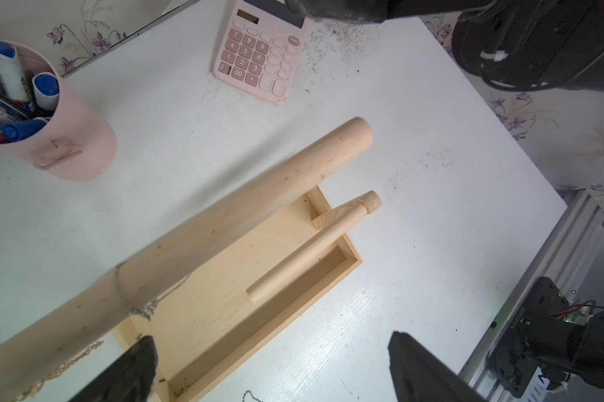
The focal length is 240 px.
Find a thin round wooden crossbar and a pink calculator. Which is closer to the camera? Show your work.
Thin round wooden crossbar: at (4, 371), depth ≈ 8.1 cm
Pink calculator: at (260, 51), depth ≈ 37.0 cm
Depths: 8.1 < 37.0
Answer: thin round wooden crossbar
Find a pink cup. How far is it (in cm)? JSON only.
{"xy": [72, 148], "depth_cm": 24.8}
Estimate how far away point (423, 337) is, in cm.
38.2
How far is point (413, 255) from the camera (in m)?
0.398
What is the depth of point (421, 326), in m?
0.383
